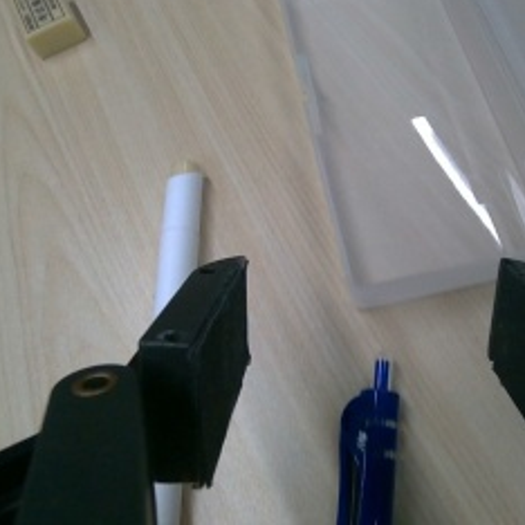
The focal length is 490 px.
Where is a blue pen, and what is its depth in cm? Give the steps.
Position in the image: (366, 452)
Edge pixels: (339, 441), (395, 442)
Span in pixels = sqrt((395 - 339)**2 + (442 - 441)**2) = 56 px
True span ~ 1.5 cm
Depth = focal length * true span / span in pixels = 490 * 1.5 / 56 = 13.1 cm
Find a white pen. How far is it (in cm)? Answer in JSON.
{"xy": [178, 238], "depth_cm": 16.3}
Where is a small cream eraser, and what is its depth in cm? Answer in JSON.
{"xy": [50, 21], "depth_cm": 21.2}
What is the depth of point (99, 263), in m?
0.174
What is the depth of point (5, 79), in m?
0.217
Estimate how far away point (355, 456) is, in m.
0.132
